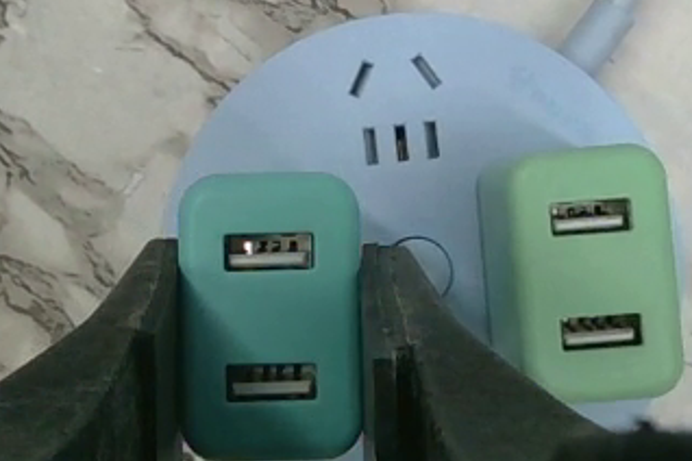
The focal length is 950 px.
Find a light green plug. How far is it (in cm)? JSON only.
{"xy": [575, 270], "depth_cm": 14.7}
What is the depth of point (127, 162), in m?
0.23
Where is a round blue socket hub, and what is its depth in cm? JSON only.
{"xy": [421, 85], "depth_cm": 19.6}
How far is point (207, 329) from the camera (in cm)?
12.8
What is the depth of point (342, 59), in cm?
19.7
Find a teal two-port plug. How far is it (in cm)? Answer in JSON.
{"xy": [270, 314], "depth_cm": 12.9}
